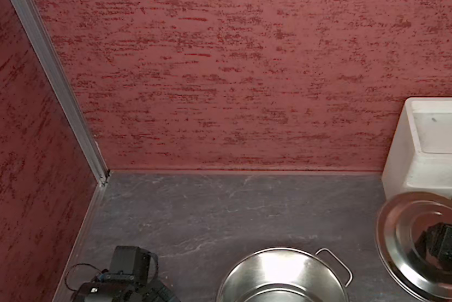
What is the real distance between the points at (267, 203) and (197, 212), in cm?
20.3
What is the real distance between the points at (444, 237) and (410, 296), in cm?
12.9
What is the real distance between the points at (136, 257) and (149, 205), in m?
0.538
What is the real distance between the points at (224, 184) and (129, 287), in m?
0.664
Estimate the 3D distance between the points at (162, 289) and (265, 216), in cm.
43.5
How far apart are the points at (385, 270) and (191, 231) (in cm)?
55.7
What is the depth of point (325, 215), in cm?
115.0
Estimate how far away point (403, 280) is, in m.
0.746
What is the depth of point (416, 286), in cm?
75.0
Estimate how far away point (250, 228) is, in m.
1.107
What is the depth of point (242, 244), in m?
1.071
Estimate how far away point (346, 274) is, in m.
0.822
